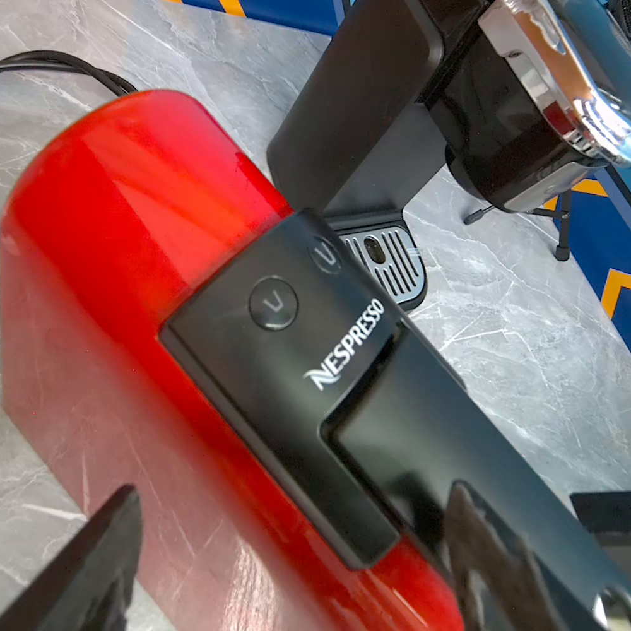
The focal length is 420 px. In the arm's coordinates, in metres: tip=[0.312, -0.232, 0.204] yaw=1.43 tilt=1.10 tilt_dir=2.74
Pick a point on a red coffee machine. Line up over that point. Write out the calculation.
Red coffee machine: at (124, 261)
Going straight down, the gripper lands at: (143, 534)
Error right in the image ≈ -0.046 m
Error up in the image ≈ 0.049 m
Image right, in the arm's axes = (cos(yaw), sin(yaw)) = (cos(1.43), sin(1.43)) = (0.140, 0.990)
Image up, in the arm's axes = (-sin(yaw), cos(yaw)) = (-0.990, 0.140)
Move = error right × image right + error up × image up = -0.046 × (0.140, 0.990) + 0.049 × (-0.990, 0.140) = (-0.055, -0.039) m
Target = tip + move = (0.312, -0.232) + (-0.055, -0.039) = (0.257, -0.271) m
Length of the move = √((-0.055)² + (-0.039)²) = 0.067 m
Lined up before moving (within 0.02 m)? 0.067 ≥ 0.02, so no
